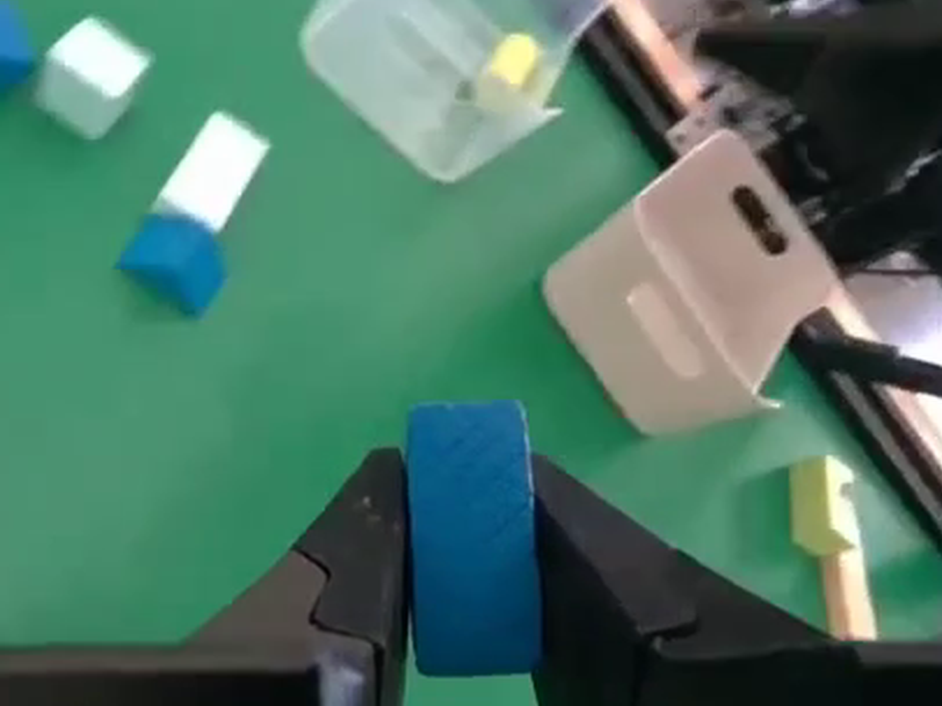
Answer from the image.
Query: With the blue block @ 469,488 as the reference, is the yellow-green block @ 827,526 to its left or right in the image?
Result: Right
Query: Would you say the yellow-green block @ 827,526 is wider than 70 millimetres? Return a boolean.
Result: False
Query: To get to the yellow-green block @ 827,526, which way along the depth axis does the blue block @ 469,488 move, closer to the camera or farther from it?
Result: Farther
